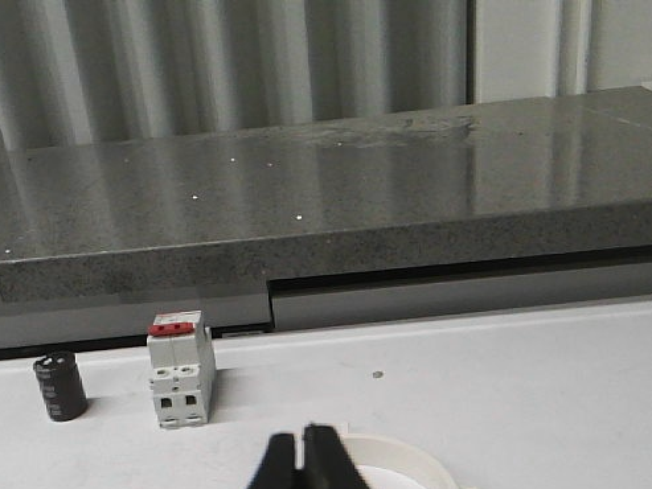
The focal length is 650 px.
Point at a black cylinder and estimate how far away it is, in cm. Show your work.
Pixel: (56, 370)
Edges: (51, 353), (71, 418)
Apparent size = sqrt((71 - 51)^2 + (418 - 353)^2) = 68 px
True size ≈ 5.2 cm
Depth = focal length * true size / apparent size = 650 * 5.2 / 68 = 49.7 cm
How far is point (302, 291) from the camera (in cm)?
59.0
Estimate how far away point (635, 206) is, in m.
0.536
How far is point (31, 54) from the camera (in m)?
1.066
